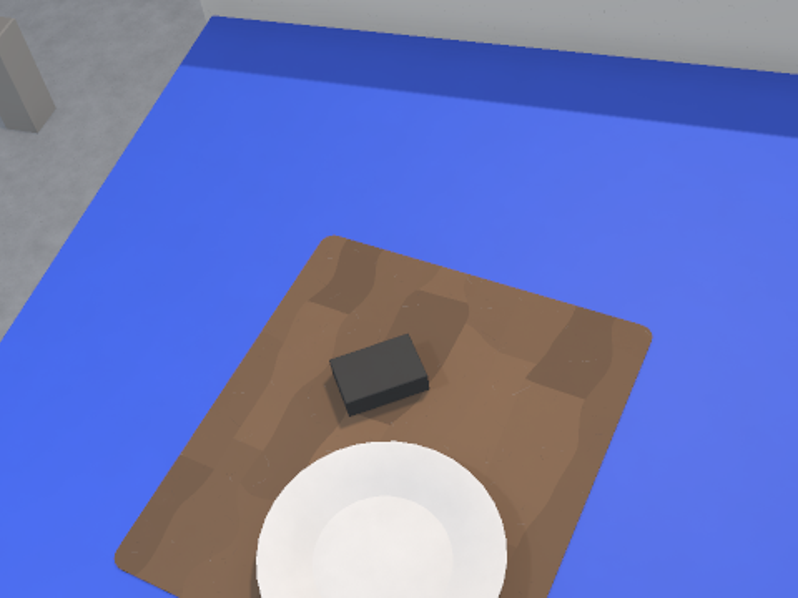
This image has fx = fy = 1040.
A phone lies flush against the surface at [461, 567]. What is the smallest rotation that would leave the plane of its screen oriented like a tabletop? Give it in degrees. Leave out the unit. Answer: 21
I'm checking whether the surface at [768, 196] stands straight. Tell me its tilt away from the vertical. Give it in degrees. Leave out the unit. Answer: 90
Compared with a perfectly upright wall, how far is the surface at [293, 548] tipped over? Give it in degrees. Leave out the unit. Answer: 67
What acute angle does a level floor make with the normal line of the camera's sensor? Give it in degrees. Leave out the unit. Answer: 51
